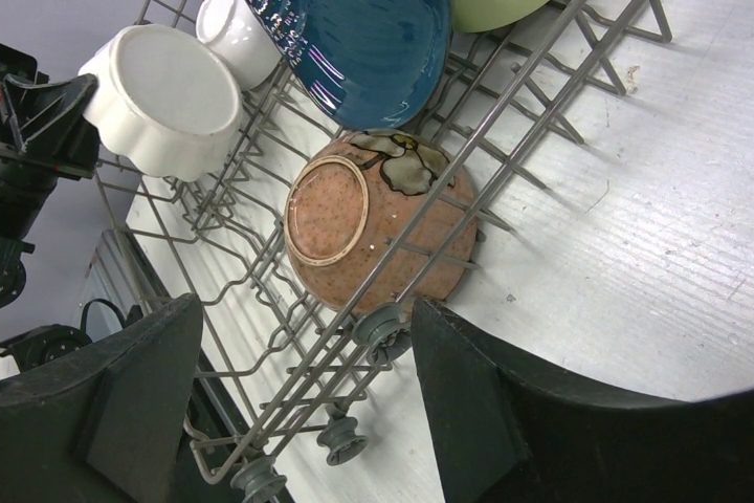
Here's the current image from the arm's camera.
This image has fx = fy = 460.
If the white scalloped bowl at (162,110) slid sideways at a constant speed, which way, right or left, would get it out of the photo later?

right

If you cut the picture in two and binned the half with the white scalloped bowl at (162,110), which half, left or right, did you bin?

left

